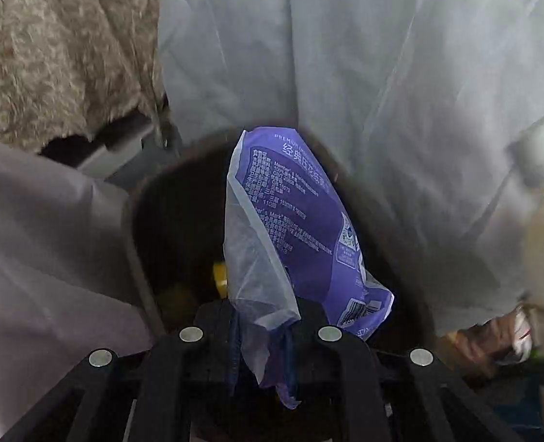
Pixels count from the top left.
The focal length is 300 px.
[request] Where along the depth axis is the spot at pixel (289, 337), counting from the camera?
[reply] It's 8.3 centimetres away.
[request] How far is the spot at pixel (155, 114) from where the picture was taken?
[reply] Roughly 76.2 centimetres from the viewpoint.
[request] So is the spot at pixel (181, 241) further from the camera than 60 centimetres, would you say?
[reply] No
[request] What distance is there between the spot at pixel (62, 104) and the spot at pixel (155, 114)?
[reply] 28.6 centimetres
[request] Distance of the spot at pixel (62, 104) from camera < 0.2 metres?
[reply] No
